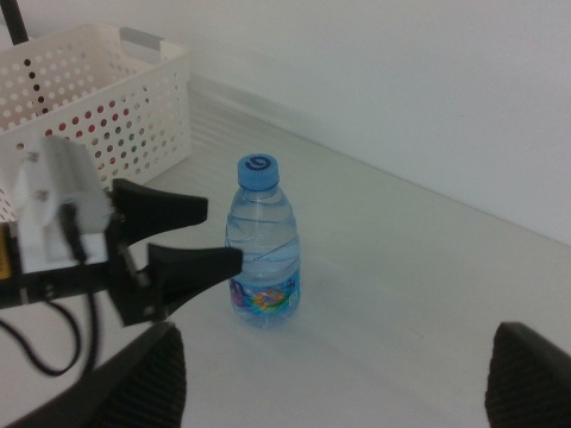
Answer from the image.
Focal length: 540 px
Check the distance from my fingertips to the bottle @ x=265, y=289. Give it in m. Reply in plain English.
=> I'd put it at 0.335 m.
Check the distance from my fingertips to the blue cap @ x=257, y=165. Give it in m. Reply in plain English.
=> I'd put it at 0.301 m.
